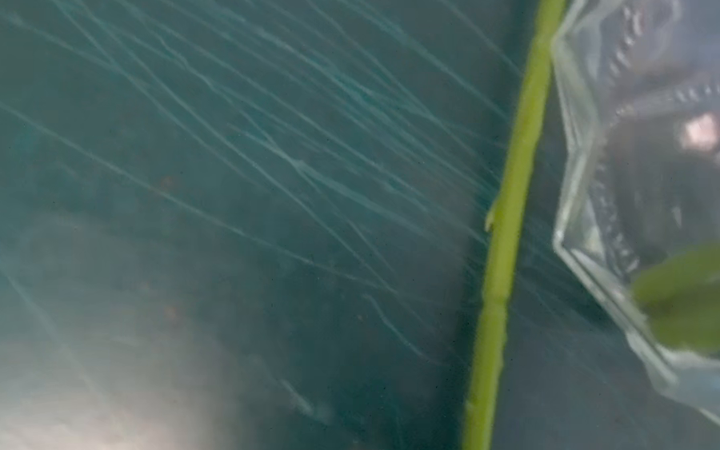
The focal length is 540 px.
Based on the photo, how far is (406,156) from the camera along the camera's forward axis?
106 millimetres

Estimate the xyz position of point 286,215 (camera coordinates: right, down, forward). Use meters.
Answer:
(-0.013, -0.001, 0.103)

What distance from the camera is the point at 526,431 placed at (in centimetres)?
10.6

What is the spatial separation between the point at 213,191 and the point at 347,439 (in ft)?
0.166

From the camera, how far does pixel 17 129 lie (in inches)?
3.92

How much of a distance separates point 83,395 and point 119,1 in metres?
0.064

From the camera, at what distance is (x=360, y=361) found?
104mm

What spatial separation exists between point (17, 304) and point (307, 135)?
0.057m

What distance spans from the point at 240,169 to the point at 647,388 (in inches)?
3.74

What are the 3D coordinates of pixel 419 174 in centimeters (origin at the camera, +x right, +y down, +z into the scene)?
(1.2, -0.9, 10.6)

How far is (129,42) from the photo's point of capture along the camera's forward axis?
0.335ft

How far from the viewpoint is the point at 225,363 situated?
101mm

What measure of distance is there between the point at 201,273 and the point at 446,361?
49 millimetres

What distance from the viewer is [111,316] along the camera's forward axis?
0.100 metres

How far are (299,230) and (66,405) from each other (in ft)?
0.164

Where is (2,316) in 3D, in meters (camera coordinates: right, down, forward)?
(-0.061, 0.015, 0.098)

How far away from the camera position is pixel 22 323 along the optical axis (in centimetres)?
9.8

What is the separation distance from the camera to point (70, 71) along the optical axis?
101 millimetres
